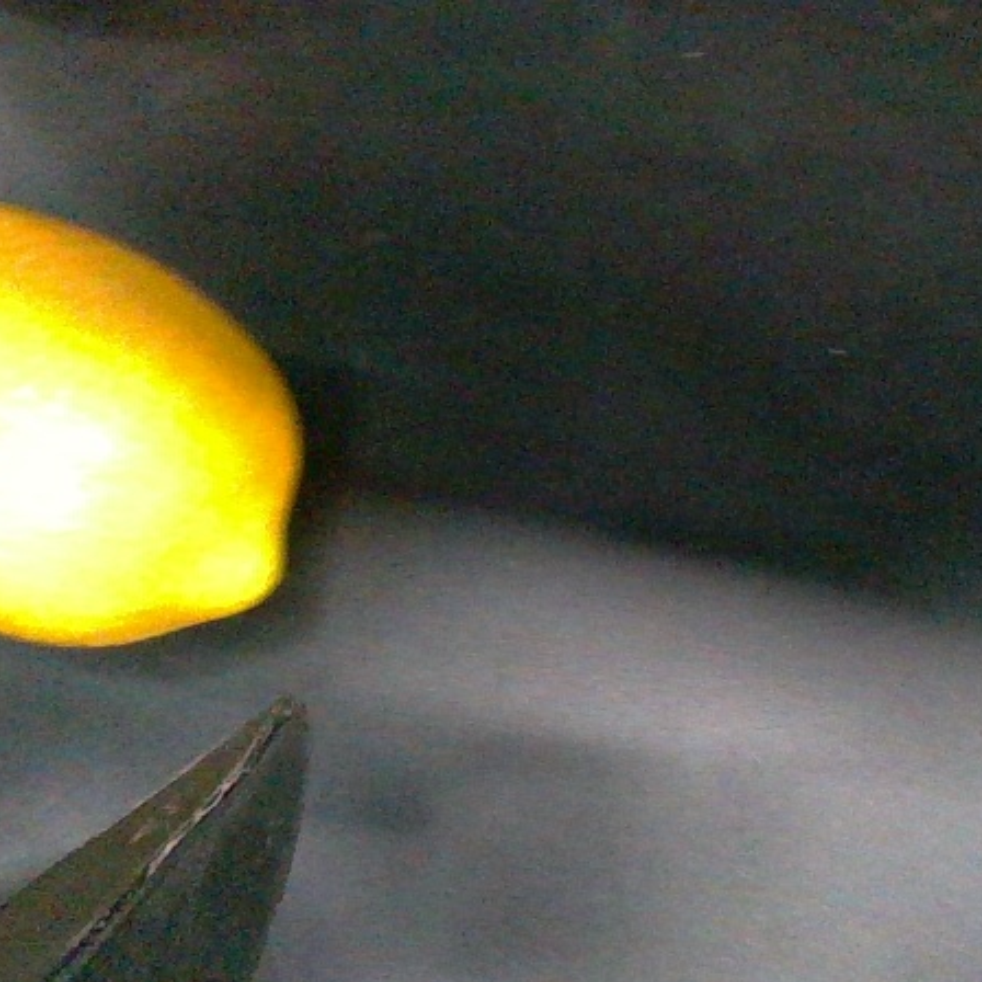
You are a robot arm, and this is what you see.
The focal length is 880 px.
How should the TCP move, along its own three axes, to reach the lemon at (82, 428)?
Left: 0.087 meters, up: 0.018 meters and forward: 0.046 meters.
